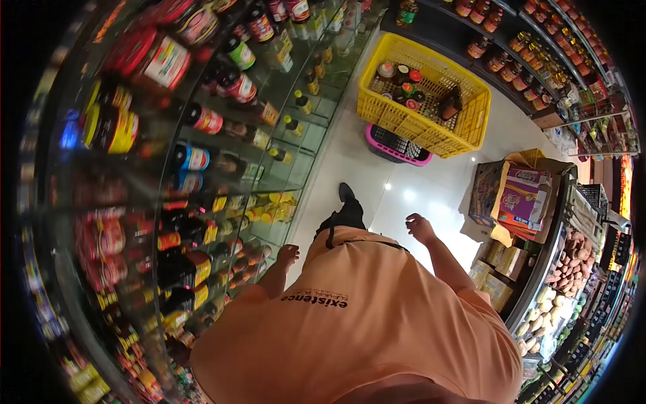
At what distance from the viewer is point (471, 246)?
1.489 m

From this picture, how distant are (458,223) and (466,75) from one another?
4.006 ft

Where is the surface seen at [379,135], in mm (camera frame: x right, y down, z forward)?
(361, -520, 1439)

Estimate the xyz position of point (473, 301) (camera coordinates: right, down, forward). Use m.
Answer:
(0.301, 0.202, 0.324)

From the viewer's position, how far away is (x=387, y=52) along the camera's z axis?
79.7cm

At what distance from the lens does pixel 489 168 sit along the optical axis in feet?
4.084

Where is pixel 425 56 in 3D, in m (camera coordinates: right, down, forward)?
(0.444, -0.703, 0.706)

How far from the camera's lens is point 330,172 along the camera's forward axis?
4.990 feet

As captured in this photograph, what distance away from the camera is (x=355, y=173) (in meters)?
1.504

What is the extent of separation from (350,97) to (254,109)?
42.86 inches

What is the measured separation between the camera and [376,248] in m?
0.446

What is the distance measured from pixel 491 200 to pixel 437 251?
1.071 meters

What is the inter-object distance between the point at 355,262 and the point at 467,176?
1.587 metres

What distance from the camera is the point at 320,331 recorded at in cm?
20.9

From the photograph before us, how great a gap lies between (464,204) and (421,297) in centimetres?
153.6

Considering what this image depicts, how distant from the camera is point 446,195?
161.0cm

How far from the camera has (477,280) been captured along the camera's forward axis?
1.386m

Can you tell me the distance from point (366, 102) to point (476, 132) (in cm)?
51.3
